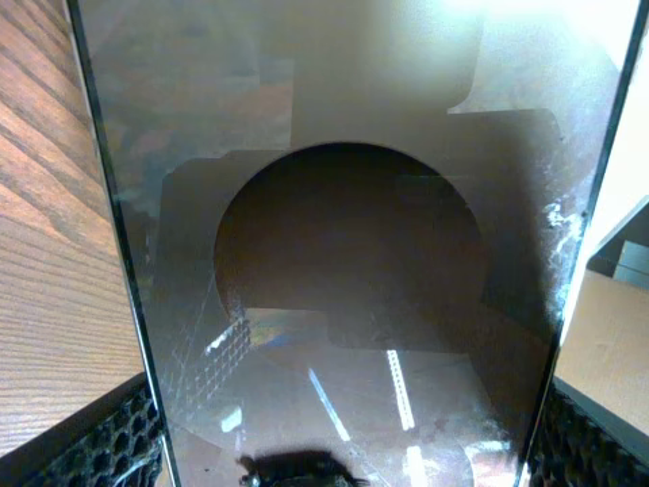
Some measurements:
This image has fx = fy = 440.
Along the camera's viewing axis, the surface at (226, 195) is 0.071 m out.
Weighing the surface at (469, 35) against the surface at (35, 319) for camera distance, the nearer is the surface at (469, 35).
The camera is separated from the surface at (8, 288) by 0.235 m.
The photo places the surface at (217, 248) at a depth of 0.075 m.
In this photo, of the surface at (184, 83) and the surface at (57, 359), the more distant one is the surface at (57, 359).
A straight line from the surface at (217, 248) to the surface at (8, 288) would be 0.217 m long.
